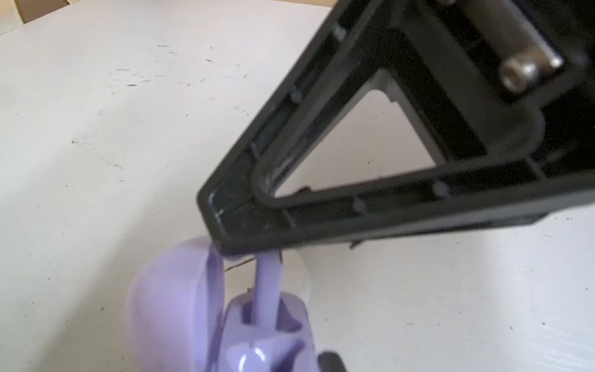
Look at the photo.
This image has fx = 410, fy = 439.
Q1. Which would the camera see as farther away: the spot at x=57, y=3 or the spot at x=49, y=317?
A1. The spot at x=57, y=3

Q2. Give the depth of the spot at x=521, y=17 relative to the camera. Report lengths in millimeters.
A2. 76 mm

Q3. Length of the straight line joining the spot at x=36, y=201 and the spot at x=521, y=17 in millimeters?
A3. 286 mm

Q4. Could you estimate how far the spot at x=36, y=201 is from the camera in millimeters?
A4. 263 mm

